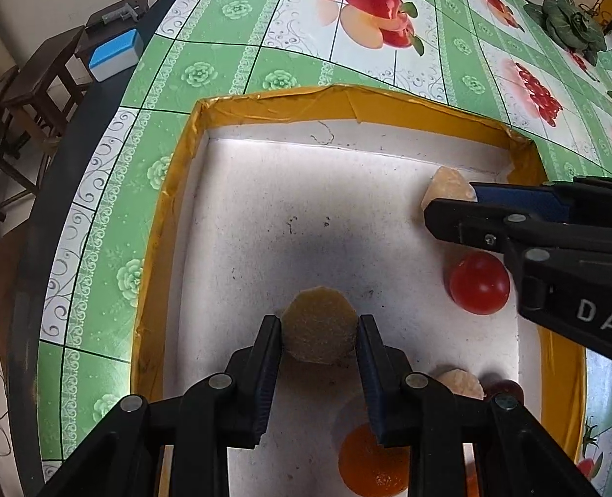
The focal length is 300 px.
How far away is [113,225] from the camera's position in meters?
0.127

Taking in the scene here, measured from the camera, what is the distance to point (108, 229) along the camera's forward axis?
12.6 cm

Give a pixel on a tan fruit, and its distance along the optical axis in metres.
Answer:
(459,383), 0.115 metres

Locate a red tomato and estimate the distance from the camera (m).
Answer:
(479,282), 0.119 m

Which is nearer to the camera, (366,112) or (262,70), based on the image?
(366,112)

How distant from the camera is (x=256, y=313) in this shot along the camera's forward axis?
0.425ft

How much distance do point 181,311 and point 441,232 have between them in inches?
4.66

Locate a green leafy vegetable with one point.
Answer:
(572, 23)

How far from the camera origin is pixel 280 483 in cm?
10.7

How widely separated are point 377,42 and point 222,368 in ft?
0.755

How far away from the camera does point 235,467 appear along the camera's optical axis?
108 millimetres

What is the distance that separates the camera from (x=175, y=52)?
152 mm

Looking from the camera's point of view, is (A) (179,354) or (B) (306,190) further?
(B) (306,190)

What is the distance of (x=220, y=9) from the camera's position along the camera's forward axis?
0.160 meters

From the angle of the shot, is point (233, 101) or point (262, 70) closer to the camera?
point (233, 101)

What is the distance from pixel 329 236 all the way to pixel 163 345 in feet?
0.293

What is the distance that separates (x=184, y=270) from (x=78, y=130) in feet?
0.482

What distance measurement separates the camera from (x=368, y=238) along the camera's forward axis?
0.145m

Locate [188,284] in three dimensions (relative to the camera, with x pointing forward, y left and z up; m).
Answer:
(0.129, 0.053, -0.016)

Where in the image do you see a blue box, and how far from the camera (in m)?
(117,55), 0.157 m

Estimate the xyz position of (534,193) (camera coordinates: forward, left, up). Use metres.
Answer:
(0.105, -0.102, 0.024)

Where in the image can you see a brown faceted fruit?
(318, 330)
